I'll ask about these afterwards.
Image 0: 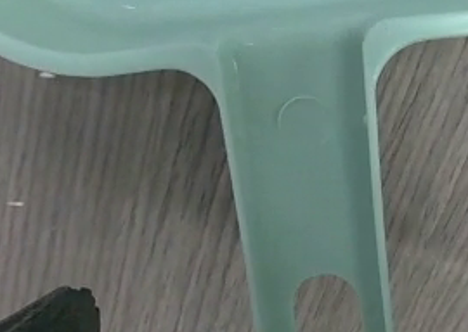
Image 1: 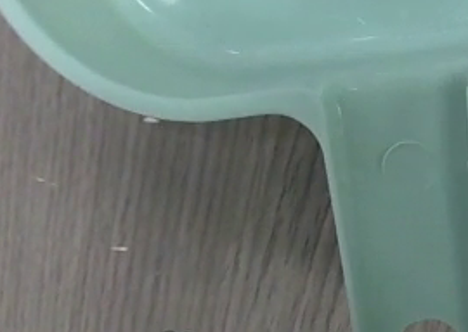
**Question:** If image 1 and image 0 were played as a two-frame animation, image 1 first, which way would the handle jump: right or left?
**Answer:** left

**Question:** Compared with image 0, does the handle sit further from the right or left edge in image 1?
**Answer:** left

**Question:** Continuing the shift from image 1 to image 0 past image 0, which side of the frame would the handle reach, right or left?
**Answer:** left

